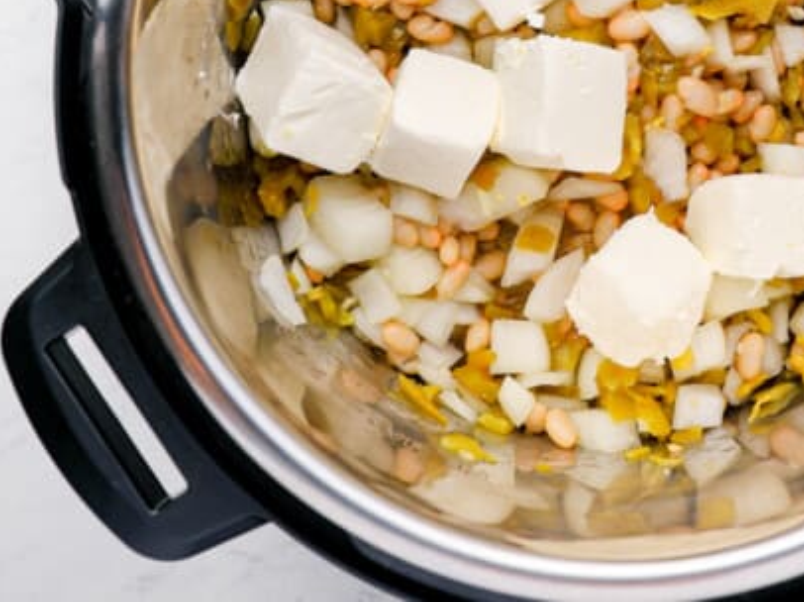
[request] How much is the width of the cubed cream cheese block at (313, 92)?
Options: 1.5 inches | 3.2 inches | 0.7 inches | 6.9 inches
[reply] 1.5 inches
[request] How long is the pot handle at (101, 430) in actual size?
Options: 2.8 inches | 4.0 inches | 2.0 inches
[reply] 2.8 inches
